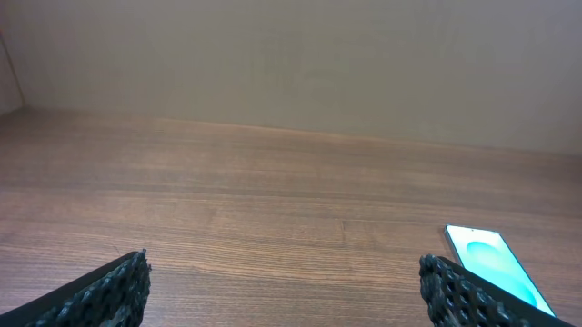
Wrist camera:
1. The phone located at 484,252 — how far ahead of the fingertips along the approach axis?
(A) 33.0 centimeters
(B) 19.3 centimeters
B
2. How far laterally do the gripper fingers have to travel to be aligned with the phone located at 484,252?
(A) left: 22.8 centimeters
(B) right: 22.8 centimeters
B
